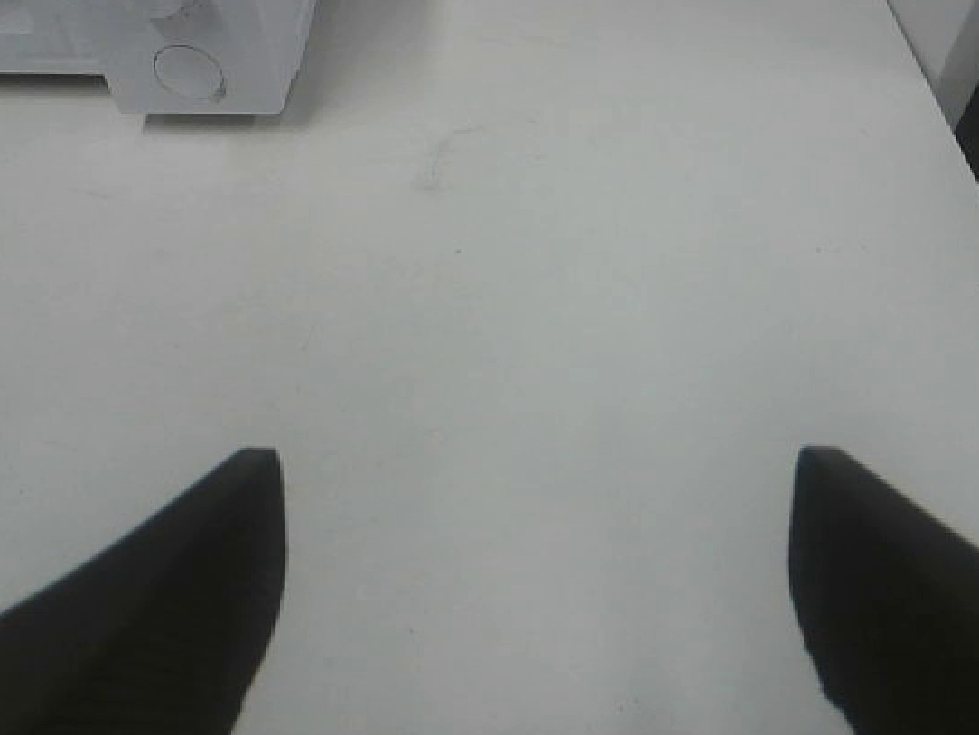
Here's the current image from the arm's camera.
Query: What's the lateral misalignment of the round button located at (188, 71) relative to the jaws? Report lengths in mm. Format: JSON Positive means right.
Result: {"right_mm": -181}
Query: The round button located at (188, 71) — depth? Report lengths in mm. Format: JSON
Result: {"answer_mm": 490}
